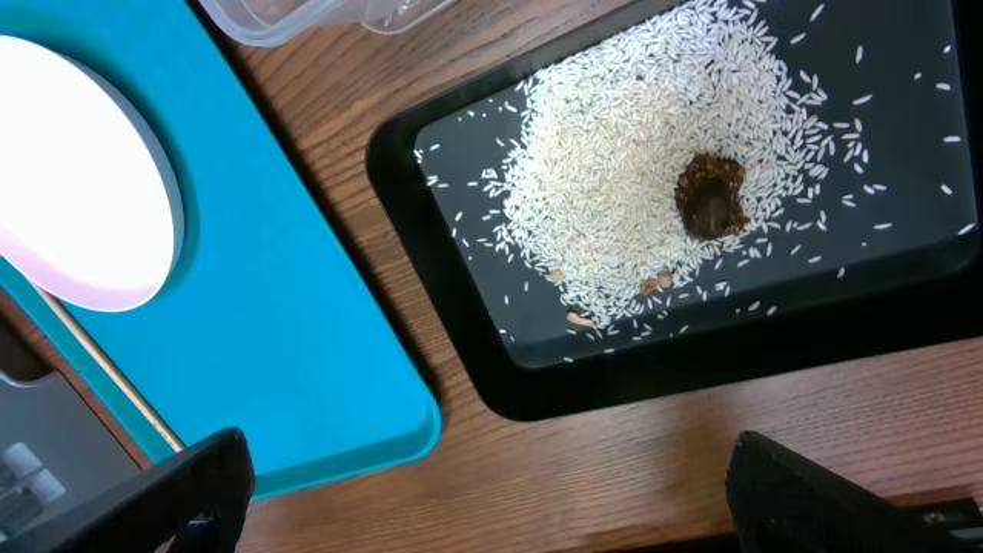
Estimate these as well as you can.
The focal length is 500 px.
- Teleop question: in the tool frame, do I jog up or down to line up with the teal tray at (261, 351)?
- down
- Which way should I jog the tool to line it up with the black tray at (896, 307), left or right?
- right
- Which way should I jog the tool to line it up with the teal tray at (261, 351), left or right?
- left
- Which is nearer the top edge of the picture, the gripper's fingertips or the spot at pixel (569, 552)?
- the gripper's fingertips
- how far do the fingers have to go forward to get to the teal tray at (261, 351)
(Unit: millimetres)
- around 249 millimetres
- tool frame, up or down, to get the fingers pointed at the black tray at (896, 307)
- down
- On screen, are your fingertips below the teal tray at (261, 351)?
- yes
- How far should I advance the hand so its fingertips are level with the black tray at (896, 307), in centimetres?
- around 15.1 centimetres
